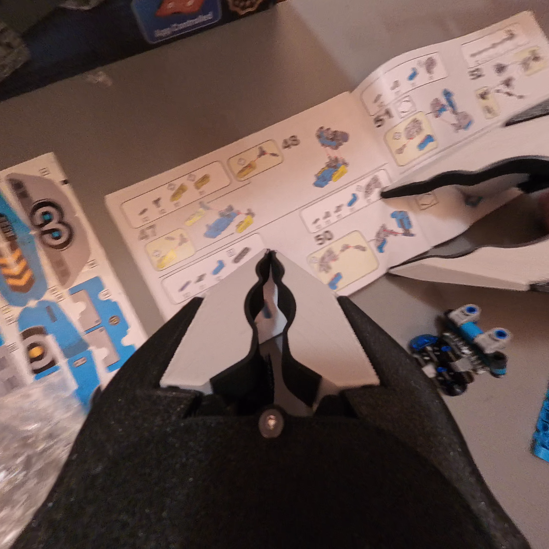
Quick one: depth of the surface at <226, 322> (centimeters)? 8.3 centimeters.
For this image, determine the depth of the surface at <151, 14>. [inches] 5.4 inches.
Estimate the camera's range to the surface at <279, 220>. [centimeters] 15.6 centimeters.
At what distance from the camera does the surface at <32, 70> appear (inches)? 5.4 inches.
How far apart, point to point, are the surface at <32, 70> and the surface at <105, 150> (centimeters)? 5.4 centimeters.
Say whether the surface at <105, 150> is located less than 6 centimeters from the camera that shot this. Nope.
